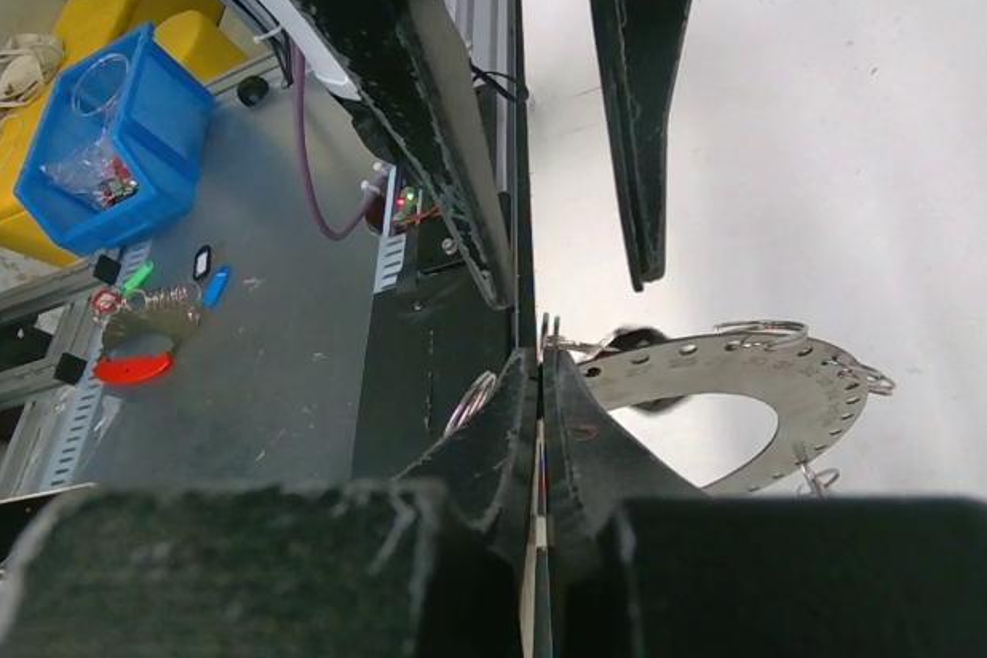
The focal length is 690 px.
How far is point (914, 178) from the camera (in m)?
0.44
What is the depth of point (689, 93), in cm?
55.1
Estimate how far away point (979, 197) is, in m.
0.41
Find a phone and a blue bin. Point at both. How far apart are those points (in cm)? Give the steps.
Phone: at (3, 518), depth ≈ 63.7 cm
Blue bin: at (160, 114), depth ≈ 78.6 cm
Gap across the image ≈ 41.8 cm
Depth gap = 78.6 − 63.7 = 14.9 cm
Total distance = √(gap across the image² + depth gap²) = √(41.8² + 14.9²) = 44.4 cm
